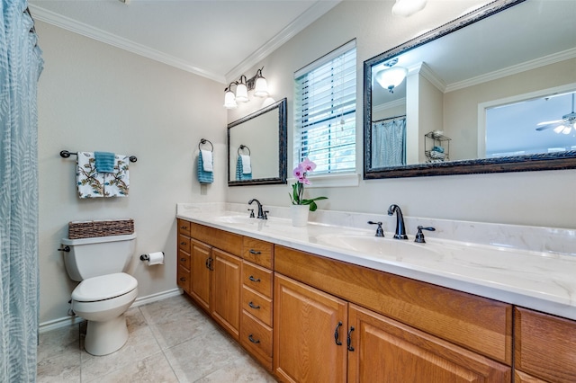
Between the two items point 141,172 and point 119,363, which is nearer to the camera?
point 119,363

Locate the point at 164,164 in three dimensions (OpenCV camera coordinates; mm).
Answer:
(-1240, -275, 2348)

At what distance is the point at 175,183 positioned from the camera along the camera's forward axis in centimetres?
242

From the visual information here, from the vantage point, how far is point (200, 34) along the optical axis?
2.03m

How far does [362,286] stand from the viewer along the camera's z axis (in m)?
0.87

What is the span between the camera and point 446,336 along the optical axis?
0.67 meters

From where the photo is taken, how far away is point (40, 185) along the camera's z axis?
1.77m

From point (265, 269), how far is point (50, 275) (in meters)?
1.82

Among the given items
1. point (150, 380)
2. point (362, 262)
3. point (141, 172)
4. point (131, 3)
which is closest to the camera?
point (362, 262)

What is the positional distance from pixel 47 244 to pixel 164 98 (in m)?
1.57

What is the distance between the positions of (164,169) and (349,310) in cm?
217

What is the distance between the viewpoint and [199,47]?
220 cm

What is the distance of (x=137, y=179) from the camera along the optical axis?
7.21ft

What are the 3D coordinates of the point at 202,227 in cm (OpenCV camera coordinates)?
(-70, 30, 193)

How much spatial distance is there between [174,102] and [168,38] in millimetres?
560

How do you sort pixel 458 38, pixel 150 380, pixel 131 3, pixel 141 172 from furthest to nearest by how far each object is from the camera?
1. pixel 141 172
2. pixel 131 3
3. pixel 150 380
4. pixel 458 38

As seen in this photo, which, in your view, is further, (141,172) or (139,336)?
(141,172)

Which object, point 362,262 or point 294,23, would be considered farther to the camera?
point 294,23

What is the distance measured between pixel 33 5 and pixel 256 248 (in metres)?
2.40

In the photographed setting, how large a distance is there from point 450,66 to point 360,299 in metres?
1.18

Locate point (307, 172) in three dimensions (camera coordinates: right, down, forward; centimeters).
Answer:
(14, -14, 169)

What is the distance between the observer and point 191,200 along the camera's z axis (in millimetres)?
2525

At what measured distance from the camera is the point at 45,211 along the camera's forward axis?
179 centimetres
